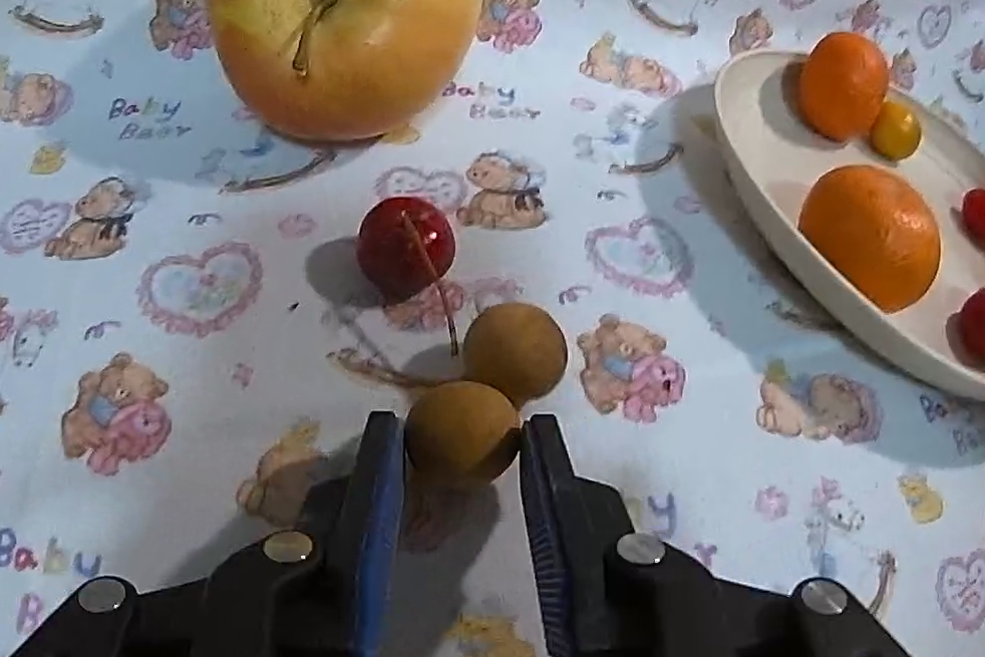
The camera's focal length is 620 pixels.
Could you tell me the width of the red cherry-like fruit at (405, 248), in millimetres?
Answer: About 26 mm, judging by the image.
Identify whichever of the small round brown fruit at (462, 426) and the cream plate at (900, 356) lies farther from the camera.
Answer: the cream plate
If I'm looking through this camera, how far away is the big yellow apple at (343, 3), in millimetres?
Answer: Maybe 163 mm.
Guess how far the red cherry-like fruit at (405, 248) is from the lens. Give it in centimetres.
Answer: The depth is 15.7 cm.
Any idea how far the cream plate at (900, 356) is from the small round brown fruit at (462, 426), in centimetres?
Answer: ~13.3 cm
